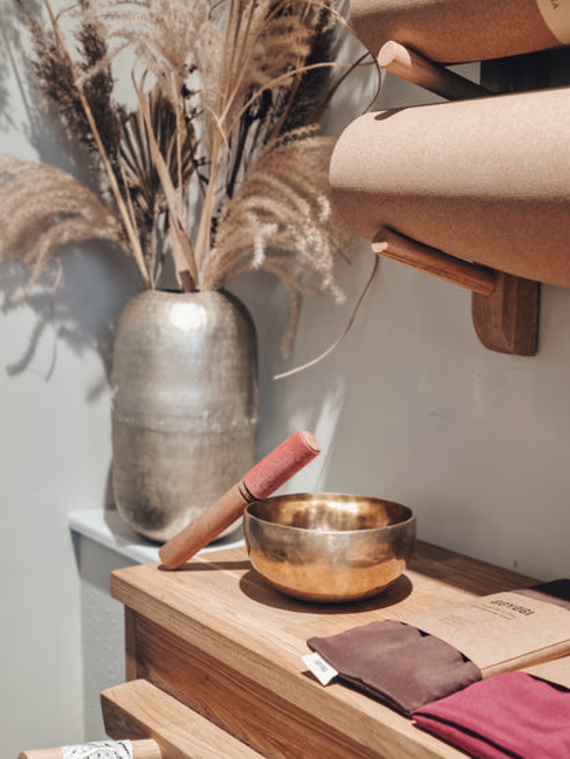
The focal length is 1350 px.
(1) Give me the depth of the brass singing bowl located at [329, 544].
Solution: It's 123.3 cm away.
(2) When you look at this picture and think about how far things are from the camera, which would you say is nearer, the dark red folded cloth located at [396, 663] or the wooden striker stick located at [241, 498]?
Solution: The dark red folded cloth sits closer.
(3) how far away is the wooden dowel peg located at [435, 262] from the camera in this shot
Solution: I'd estimate 124.9 cm.
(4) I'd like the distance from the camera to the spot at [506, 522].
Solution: I'd say 140.6 cm.
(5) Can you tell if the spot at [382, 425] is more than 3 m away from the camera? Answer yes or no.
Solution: no
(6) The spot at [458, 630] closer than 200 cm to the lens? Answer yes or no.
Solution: yes
